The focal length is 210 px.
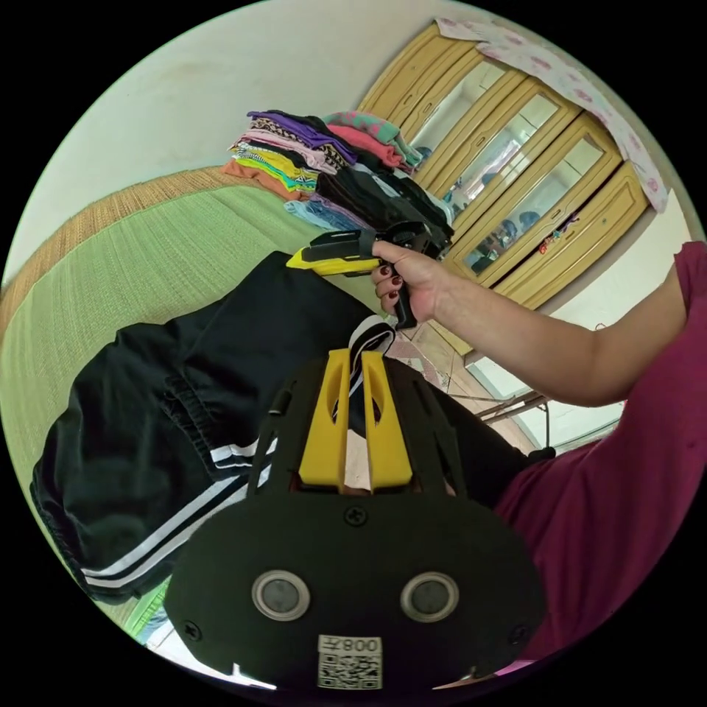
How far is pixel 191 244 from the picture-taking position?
0.55 meters

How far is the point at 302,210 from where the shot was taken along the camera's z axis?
88.0 centimetres

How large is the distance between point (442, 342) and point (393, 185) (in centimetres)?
206.6

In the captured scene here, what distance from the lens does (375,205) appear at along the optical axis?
779 mm

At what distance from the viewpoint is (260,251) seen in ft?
2.26

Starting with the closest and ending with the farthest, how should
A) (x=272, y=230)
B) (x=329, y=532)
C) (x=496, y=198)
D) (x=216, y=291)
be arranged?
1. (x=329, y=532)
2. (x=216, y=291)
3. (x=272, y=230)
4. (x=496, y=198)

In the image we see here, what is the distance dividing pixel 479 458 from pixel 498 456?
71 mm

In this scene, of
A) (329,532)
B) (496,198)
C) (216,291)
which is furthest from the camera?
(496,198)

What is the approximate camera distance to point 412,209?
1054mm

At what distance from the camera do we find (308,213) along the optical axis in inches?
34.91

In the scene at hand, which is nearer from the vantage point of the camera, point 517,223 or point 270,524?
point 270,524

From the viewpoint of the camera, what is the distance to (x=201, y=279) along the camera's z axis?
526 mm

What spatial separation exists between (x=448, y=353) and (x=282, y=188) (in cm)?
260.8

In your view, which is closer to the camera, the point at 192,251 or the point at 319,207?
the point at 192,251

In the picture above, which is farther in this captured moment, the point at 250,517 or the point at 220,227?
the point at 220,227

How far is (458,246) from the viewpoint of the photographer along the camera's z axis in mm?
1980

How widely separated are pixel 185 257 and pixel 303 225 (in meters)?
0.60

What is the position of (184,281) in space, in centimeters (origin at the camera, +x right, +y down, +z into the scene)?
(-53.8, -25.1, 49.2)

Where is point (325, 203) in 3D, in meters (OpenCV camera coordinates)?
(-0.141, -0.759, 0.826)

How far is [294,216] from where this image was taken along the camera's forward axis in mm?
907

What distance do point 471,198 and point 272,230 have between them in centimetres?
211.5

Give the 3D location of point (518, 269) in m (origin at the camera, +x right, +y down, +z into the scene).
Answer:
(1.801, -1.015, 1.729)

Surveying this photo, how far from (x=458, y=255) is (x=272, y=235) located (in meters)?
2.13
